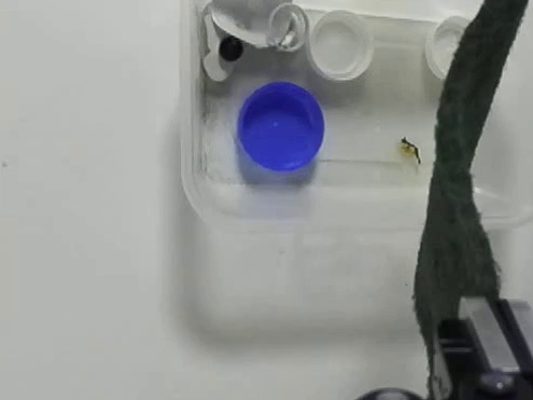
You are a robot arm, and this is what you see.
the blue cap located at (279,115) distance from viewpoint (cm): 35.1
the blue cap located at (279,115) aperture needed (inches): 1.5
